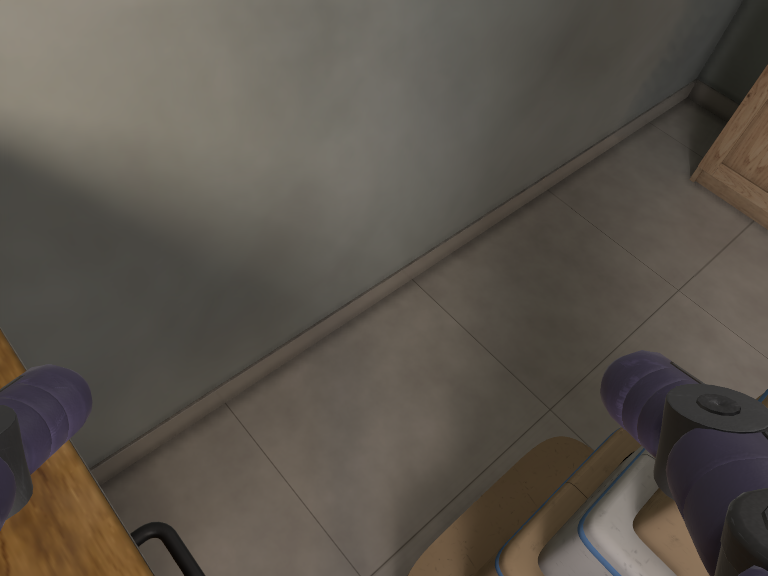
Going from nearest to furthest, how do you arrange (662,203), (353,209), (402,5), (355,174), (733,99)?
1. (402,5)
2. (355,174)
3. (353,209)
4. (662,203)
5. (733,99)

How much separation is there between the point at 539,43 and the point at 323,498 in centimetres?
108.4

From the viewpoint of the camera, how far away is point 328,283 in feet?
4.594

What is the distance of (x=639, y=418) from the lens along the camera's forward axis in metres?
0.121

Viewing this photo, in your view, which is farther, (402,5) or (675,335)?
(675,335)

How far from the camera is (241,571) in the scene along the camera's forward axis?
122.2cm

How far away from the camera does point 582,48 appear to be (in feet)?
4.875

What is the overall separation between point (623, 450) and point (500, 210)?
1000 mm

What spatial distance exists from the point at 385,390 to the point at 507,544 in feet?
2.214

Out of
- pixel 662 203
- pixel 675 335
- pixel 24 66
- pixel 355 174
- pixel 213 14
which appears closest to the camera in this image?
pixel 24 66

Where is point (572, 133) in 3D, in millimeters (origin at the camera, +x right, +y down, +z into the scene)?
(557, -457, 1821)

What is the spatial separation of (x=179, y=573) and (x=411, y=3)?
44.31 inches

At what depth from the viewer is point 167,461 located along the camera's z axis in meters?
1.334

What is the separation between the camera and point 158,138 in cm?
80.5

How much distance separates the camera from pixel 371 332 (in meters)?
1.587

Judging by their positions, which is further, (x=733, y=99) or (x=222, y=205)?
(x=733, y=99)

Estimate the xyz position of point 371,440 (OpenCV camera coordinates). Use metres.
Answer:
(-0.029, 0.350, 1.413)

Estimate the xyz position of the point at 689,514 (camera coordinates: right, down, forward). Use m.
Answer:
(0.048, 0.035, 0.096)

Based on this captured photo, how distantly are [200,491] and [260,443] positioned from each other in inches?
6.24

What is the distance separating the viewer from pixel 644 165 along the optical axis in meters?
2.108

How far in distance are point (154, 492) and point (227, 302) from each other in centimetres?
45.8

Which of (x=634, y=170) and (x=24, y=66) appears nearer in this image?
(x=24, y=66)

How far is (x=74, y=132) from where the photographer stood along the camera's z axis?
0.717 metres
